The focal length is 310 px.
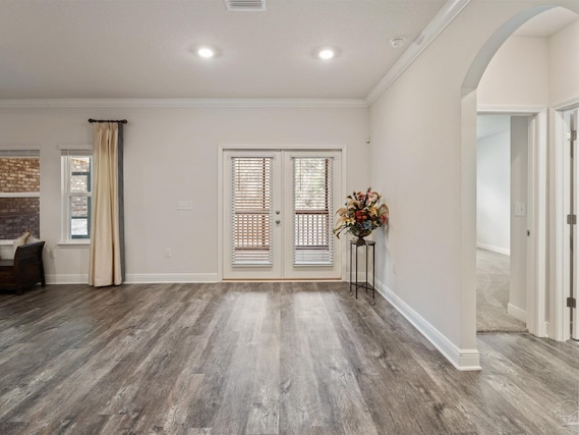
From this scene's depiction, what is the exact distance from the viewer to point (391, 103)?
3766mm

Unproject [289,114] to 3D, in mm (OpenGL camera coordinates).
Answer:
(-1, 1550, -4715)

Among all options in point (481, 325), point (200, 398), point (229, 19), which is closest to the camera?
point (200, 398)

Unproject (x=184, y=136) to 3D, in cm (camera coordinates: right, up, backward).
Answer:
(-158, 123, -469)

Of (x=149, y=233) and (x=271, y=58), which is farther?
(x=149, y=233)

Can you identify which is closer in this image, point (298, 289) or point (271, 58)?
point (271, 58)

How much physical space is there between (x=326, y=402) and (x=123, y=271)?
3.88 m

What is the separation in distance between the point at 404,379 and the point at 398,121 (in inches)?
104

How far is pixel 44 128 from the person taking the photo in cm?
469

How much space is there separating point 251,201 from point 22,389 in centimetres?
327

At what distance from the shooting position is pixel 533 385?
2073 millimetres

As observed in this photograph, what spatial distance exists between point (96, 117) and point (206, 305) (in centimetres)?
333

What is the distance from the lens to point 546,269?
286 cm

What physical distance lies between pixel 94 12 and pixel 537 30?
12.2 ft

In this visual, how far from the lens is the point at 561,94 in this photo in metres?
2.70

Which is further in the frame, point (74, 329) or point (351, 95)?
point (351, 95)

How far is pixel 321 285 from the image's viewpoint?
4.58m

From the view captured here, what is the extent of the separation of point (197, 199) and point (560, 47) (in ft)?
14.3

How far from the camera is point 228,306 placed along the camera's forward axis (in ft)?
12.1

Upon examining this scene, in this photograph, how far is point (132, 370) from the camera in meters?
2.26

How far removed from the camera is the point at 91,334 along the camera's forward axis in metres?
2.88

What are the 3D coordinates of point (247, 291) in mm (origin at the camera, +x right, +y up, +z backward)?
(-574, -1020, -4287)

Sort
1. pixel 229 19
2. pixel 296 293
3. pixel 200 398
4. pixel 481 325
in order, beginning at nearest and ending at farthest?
pixel 200 398, pixel 229 19, pixel 481 325, pixel 296 293
